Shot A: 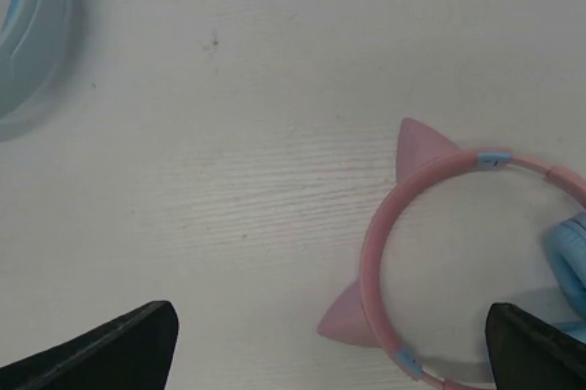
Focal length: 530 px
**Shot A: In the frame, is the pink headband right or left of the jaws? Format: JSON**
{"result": "right"}

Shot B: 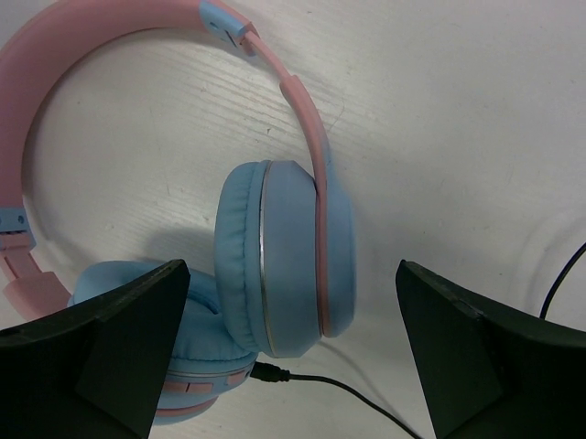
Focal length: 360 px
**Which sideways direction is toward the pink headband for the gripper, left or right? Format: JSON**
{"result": "left"}

